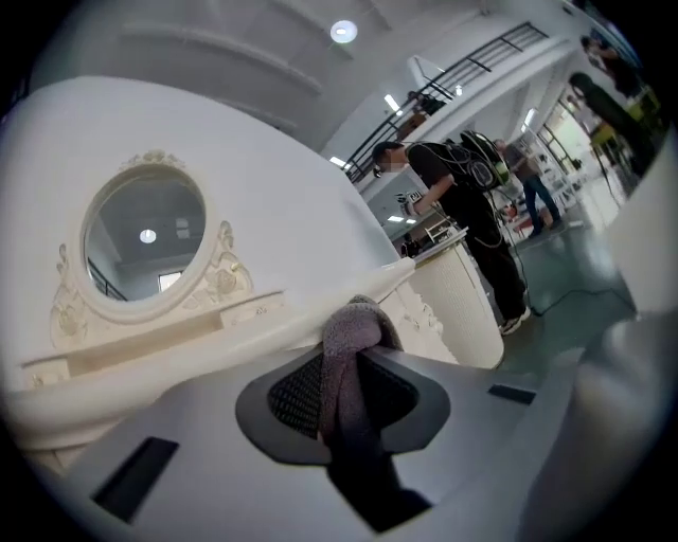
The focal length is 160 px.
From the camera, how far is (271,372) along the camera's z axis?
0.208 feet

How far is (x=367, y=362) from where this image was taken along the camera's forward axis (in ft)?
0.26

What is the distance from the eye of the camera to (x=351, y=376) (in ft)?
0.28

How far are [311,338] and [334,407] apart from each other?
47 millimetres

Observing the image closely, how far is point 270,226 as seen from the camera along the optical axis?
25.32 inches

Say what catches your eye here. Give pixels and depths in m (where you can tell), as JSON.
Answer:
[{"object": "oval mirror", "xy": [143, 238]}, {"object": "cloth", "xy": [344, 364], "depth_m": 0.086}]

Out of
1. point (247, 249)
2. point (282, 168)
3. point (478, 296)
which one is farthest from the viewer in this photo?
point (282, 168)

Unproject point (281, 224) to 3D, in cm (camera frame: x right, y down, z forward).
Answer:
(-25.7, -20.3, 69.0)

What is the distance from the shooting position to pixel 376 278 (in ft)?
0.52

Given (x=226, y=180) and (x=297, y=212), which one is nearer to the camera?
(x=226, y=180)

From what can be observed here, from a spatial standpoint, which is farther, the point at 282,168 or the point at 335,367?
the point at 282,168

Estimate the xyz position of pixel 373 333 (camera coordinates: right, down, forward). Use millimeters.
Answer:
(23, 41, 96)

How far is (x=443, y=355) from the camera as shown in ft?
0.80

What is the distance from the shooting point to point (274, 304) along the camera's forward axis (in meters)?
0.39

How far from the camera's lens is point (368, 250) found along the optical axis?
1.15 meters

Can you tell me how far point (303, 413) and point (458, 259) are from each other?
829 millimetres

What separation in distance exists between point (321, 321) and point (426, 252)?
0.67 meters

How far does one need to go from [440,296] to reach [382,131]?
421.1cm
